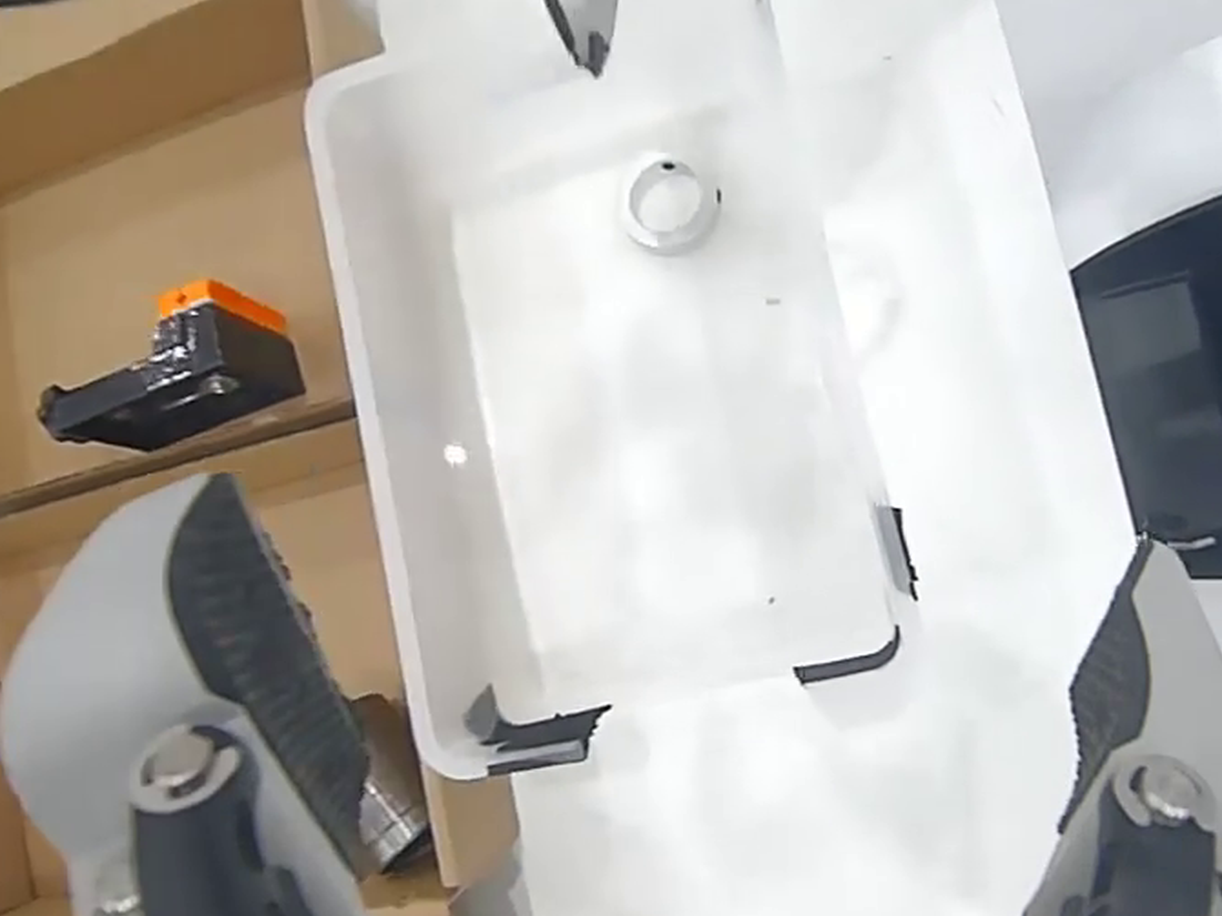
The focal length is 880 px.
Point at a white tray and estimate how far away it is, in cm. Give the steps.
Location: (621, 459)
Edges: (513, 41), (671, 690)
Size in the image = sqrt((671 - 513)^2 + (690 - 41)^2) = 668 px
True size ≈ 29.8 cm
Distance = focal length * true size / size in the image = 880 * 29.8 / 668 = 39.3 cm
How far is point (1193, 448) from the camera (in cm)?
74.2
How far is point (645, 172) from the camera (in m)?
0.419
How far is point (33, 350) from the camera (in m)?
0.503
